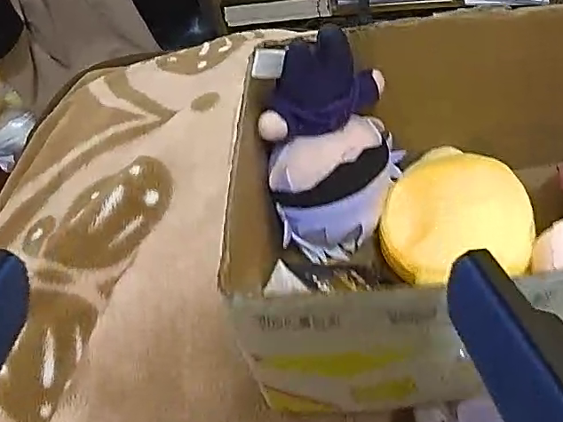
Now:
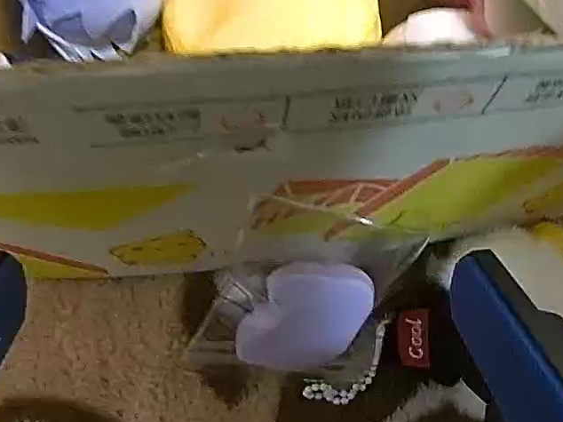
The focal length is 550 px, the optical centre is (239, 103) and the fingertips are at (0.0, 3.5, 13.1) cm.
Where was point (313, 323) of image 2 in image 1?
out of view
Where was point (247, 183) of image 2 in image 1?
[454, 347]
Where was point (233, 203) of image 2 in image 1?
[441, 359]
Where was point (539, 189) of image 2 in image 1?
out of view
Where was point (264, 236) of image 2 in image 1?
[457, 379]
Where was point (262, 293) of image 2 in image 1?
[453, 416]
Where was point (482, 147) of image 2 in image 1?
out of view
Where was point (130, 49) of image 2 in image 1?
[352, 248]
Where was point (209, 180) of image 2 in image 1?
[432, 346]
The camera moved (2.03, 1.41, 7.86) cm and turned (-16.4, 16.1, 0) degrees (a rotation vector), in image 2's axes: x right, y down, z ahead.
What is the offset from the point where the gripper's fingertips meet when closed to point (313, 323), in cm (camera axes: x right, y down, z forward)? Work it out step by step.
Match in image 1: out of view, so can't triangulate
Depth by eye: about 12.9 cm
Right of the camera: about 1.8 cm
Down from the camera: about 5.5 cm
Offset = (right, down, depth) - fingertips = (1.8, 5.5, 12.9) - (0.0, 3.5, 13.1) = (1.8, 2.0, -0.2) cm
Between the fingers? no
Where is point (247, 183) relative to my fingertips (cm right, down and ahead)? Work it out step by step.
Match in image 1: (454, 347)
Lens distortion: too large to triangulate
Depth by eye: about 11.4 cm
Right of the camera = (x - centre x) * depth / focal length = (247 - 239) * 11.4 / 550 = 0.2 cm
Down from the camera = (y - centre y) * depth / focal length = (183 - 103) * 11.4 / 550 = 1.7 cm
Offset = (right, down, depth) - fingertips = (0.2, 1.7, 11.4) - (0.0, 3.5, 13.1) = (0.2, -1.8, -1.7) cm
Between the fingers? no
